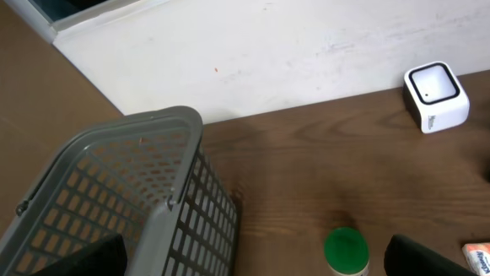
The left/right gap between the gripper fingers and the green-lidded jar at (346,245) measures 14.2 centimeters to the right.
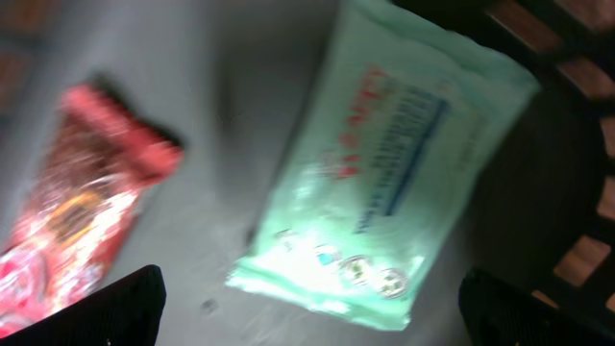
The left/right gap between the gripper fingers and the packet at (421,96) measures 4.4 centimeters to the right.
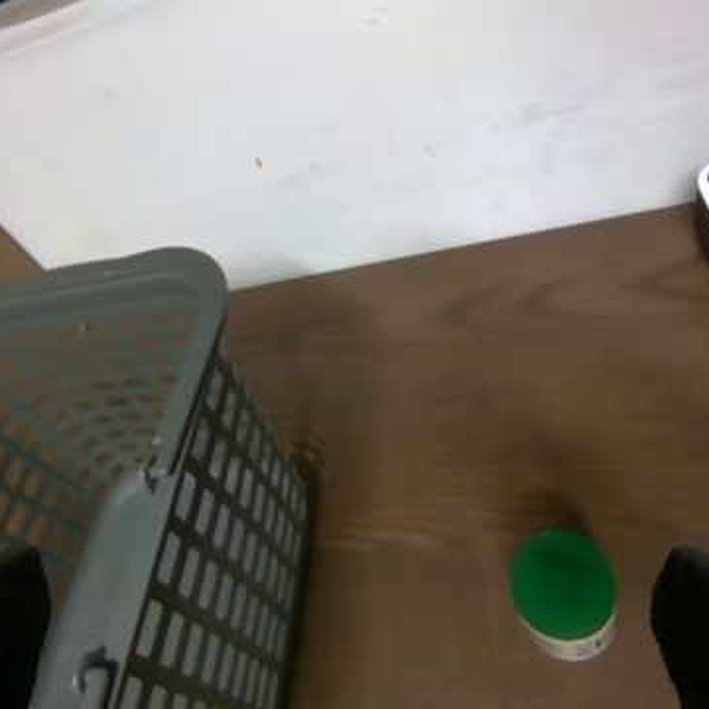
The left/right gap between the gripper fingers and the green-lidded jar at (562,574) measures 14.1 centimeters to the right.
